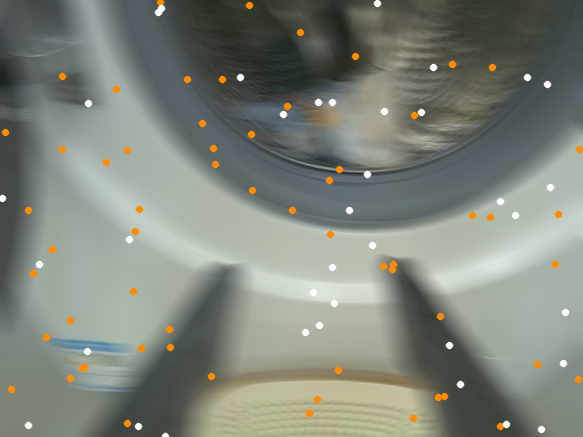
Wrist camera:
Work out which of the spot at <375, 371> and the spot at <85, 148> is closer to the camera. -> the spot at <85, 148>
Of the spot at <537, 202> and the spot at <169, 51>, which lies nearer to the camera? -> the spot at <169, 51>
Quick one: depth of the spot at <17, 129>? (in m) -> 0.191 m
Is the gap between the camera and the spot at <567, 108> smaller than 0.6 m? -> yep
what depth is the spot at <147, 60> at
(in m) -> 0.211 m
